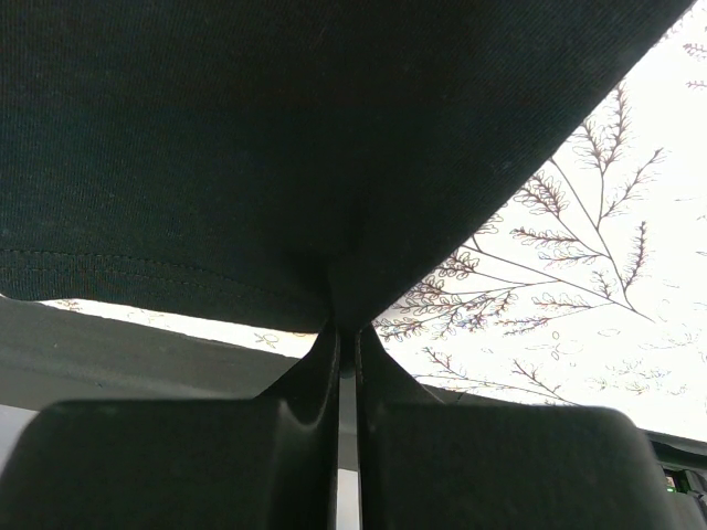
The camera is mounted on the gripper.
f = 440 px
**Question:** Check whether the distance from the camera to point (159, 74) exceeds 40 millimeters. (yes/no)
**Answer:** yes

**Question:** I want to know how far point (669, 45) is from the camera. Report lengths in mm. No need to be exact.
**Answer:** 78 millimeters

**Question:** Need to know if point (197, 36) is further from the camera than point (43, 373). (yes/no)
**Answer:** no

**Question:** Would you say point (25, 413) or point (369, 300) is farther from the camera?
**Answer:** point (25, 413)

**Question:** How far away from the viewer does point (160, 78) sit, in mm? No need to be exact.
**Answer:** 92 millimeters

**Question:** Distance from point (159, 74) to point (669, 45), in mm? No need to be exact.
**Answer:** 100 millimeters

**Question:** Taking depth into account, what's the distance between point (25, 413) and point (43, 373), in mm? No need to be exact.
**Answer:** 67 millimeters

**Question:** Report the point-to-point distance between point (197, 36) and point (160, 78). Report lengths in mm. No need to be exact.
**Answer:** 14 millimeters

